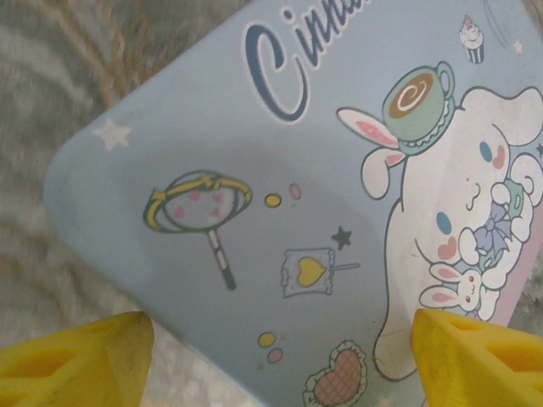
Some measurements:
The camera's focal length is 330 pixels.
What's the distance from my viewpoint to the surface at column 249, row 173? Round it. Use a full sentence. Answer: The surface at column 249, row 173 appears at a camera distance of 7 cm.
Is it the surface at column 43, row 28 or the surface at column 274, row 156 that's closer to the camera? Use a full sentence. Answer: Of the surface at column 43, row 28 and the surface at column 274, row 156, the lower depth value goes to the surface at column 274, row 156.
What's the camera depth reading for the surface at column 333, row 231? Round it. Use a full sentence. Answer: Measured from the camera, the surface at column 333, row 231 is 8 cm away.
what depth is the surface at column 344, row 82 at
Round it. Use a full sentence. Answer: The distance between the lens and the surface at column 344, row 82 is 8 cm.
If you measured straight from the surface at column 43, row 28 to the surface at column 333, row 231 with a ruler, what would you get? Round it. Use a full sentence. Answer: The segment joining the surface at column 43, row 28 and the surface at column 333, row 231 has a length of 13 cm.
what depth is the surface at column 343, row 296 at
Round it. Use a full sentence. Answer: The camera is separated from the surface at column 343, row 296 by 8 cm.
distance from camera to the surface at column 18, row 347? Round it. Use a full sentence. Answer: The estimated depth of the surface at column 18, row 347 from the camera is 7 cm.
